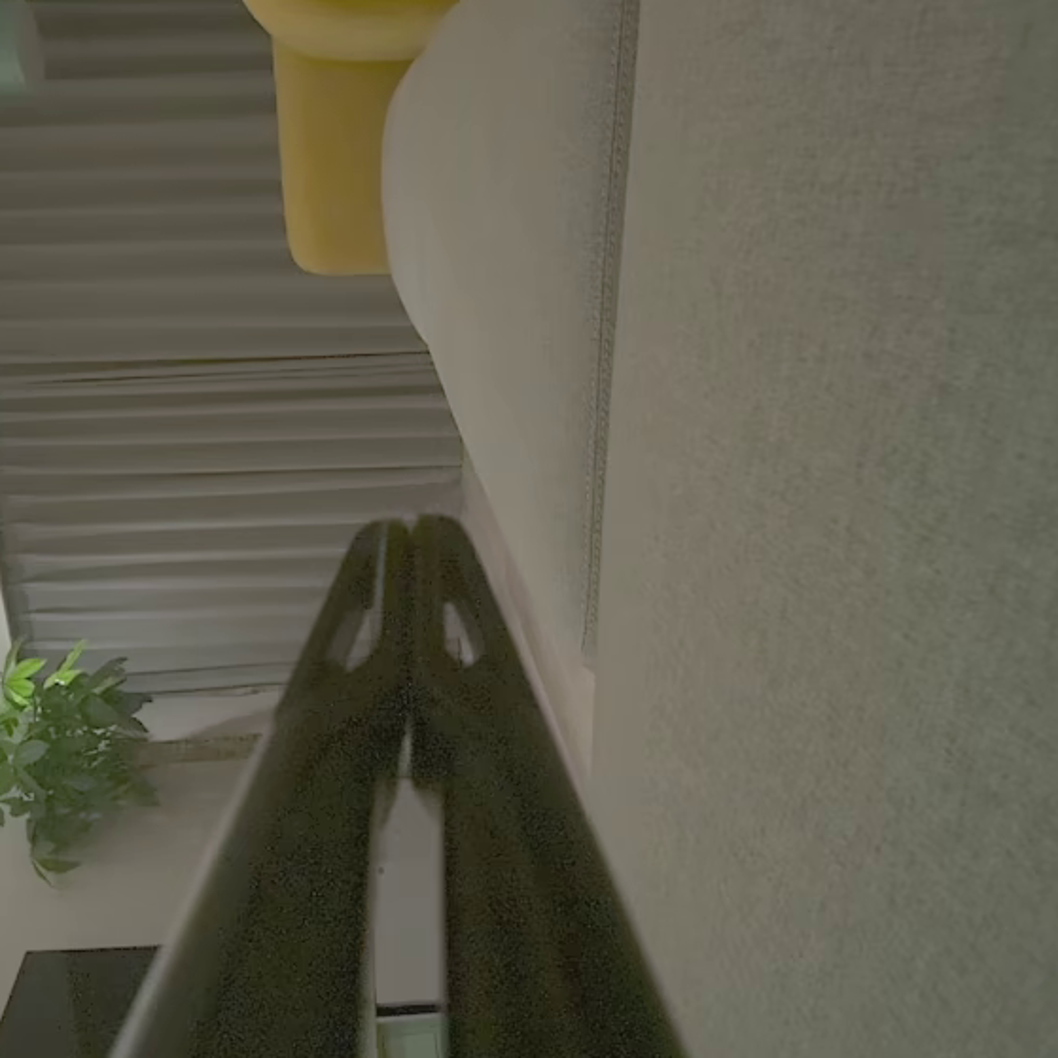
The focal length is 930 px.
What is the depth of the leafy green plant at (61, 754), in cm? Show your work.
Physical size ≈ 72.5 cm
Edges: (55, 669), (70, 867)
Size in pixels = √((70 − 55)² + (867 − 669)²) = 199 px
Depth = focal length × physical size / size in pixels = 930 × 72.5 / 199 = 338.8 cm
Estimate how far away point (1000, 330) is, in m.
0.157
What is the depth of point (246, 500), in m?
4.083
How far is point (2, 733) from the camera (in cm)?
347.3
